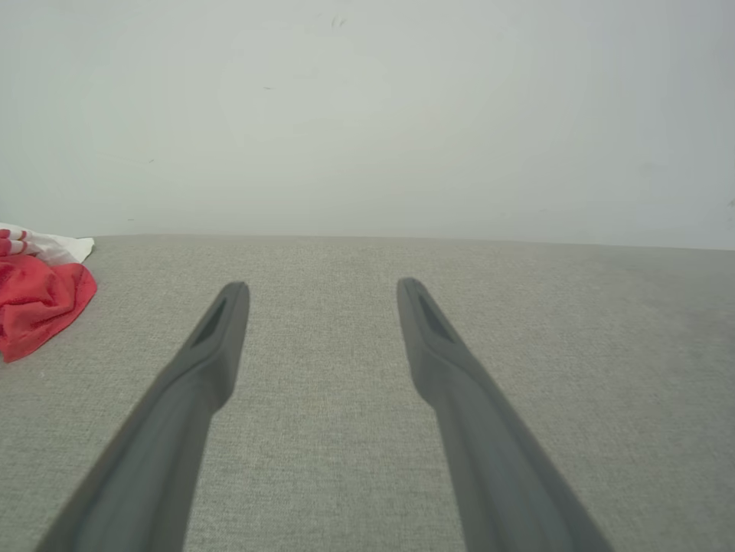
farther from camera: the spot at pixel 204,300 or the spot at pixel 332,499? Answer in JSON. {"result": "spot at pixel 204,300"}
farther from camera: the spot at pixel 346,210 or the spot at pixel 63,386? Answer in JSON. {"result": "spot at pixel 346,210"}
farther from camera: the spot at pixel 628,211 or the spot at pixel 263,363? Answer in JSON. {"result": "spot at pixel 628,211"}
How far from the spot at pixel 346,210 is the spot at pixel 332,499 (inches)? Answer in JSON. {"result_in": 20.9}
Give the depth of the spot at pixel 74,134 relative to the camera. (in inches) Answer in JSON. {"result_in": 22.7}
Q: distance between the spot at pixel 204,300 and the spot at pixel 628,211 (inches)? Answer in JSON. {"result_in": 29.2}
